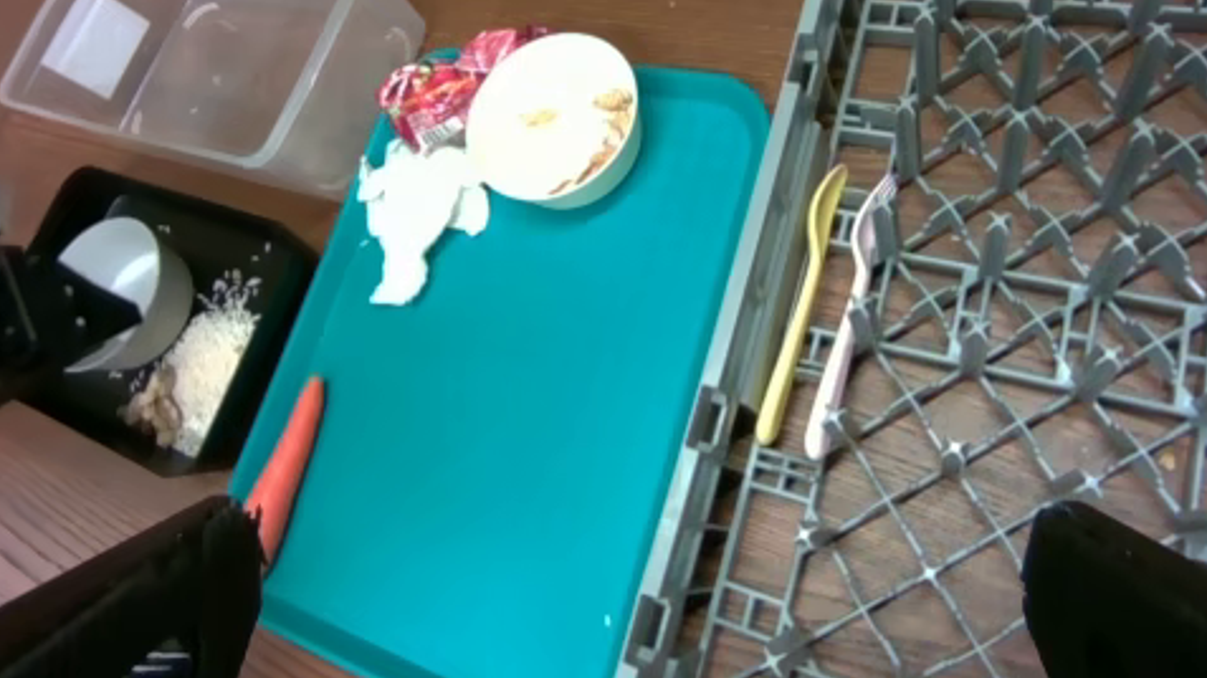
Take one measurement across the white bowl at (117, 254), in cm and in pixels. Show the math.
True span ≈ 11.5 cm
Opposite edges: (120, 217), (134, 369)
Span in pixels = √((134 − 120)² + (369 − 217)²) = 153 px
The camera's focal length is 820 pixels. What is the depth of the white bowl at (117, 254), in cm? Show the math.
Depth = focal length × true span / span in pixels = 820 × 11.5 / 153 = 61.6 cm
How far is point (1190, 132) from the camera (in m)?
0.436
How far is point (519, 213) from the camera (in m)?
0.562
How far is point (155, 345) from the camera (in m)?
0.606
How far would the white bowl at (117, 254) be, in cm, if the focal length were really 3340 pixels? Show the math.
Depth = focal length × true span / span in pixels = 3340 × 11.5 / 153 = 251.0 cm
